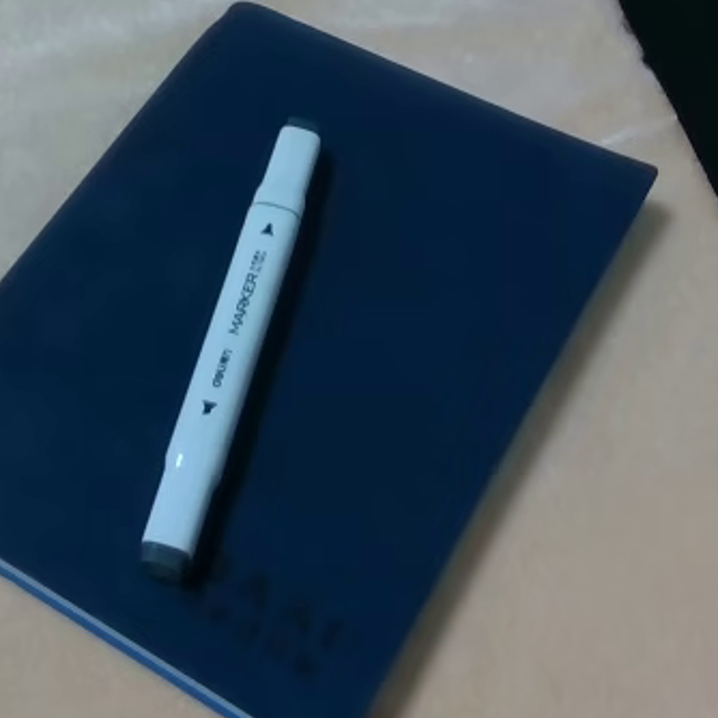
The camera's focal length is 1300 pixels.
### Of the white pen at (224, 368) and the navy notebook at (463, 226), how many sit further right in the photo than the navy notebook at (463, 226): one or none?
none

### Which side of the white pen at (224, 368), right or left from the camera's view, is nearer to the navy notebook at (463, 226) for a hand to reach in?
right

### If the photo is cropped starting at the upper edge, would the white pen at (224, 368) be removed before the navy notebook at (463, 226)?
no

